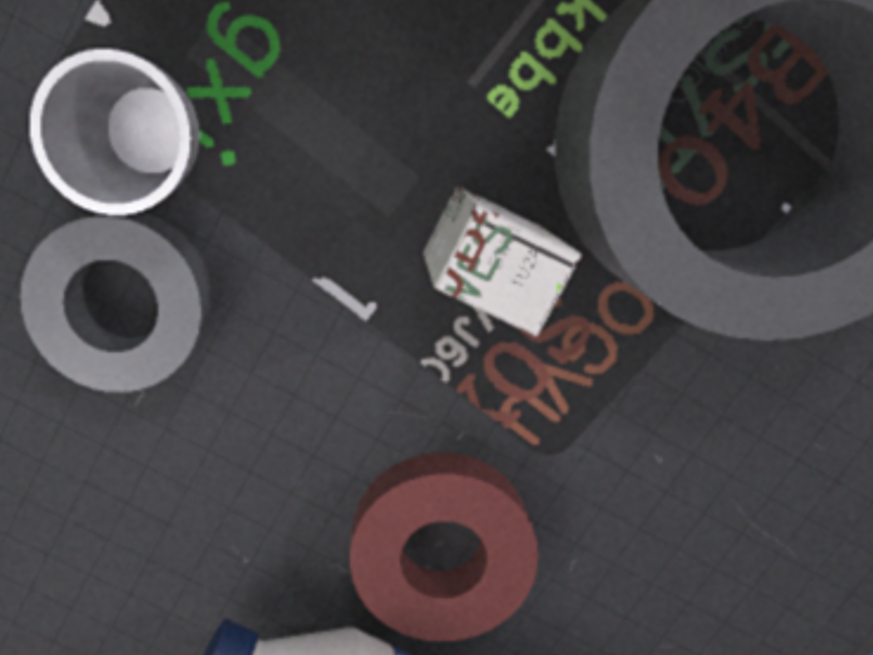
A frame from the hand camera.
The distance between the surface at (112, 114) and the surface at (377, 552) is 17.7 centimetres.
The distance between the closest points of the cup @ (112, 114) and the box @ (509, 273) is 7.8 centimetres.
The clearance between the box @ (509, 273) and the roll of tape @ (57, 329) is 7.6 centimetres.
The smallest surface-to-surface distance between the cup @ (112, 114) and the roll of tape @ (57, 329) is 0.8 centimetres.
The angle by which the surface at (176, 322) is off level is 0 deg.
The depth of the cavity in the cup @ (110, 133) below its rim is 4.1 centimetres.
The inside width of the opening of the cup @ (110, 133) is 4.0 centimetres.
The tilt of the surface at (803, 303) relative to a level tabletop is 0 deg.
